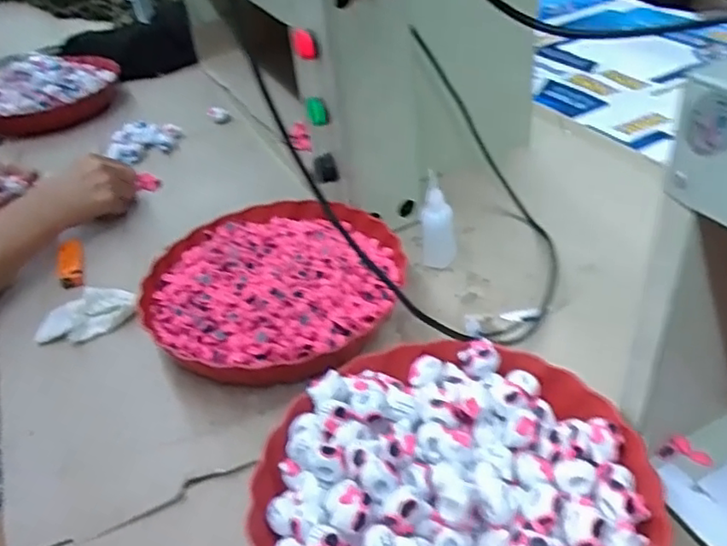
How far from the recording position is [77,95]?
1.10 meters

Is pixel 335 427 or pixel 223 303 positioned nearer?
pixel 335 427

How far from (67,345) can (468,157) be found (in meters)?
0.47

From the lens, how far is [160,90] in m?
1.15

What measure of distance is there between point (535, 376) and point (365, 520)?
0.570 feet

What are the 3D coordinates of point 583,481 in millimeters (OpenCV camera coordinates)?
(137, 131, 409)

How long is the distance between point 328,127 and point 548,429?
36.8 cm

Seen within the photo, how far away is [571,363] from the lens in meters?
0.53

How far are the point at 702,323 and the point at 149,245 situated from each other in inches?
25.31

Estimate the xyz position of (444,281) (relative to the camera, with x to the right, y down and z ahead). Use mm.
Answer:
(82, 9, 657)

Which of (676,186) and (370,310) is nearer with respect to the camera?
(676,186)

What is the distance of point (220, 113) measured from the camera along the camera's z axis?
1.02 meters

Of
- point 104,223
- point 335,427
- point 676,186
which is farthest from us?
point 104,223

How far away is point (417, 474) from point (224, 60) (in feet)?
3.23

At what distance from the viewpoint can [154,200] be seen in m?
0.87

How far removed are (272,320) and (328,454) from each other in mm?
161

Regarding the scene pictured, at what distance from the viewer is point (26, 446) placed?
527mm

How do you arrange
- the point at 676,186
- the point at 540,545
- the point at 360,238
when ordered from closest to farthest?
the point at 676,186 → the point at 540,545 → the point at 360,238

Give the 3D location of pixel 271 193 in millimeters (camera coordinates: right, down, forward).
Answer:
(-130, -113, 927)

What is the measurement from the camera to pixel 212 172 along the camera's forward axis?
92.0cm

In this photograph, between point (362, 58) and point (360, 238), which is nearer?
point (362, 58)

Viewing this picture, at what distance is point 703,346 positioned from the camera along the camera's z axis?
0.40m

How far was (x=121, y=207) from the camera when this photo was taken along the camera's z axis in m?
0.83
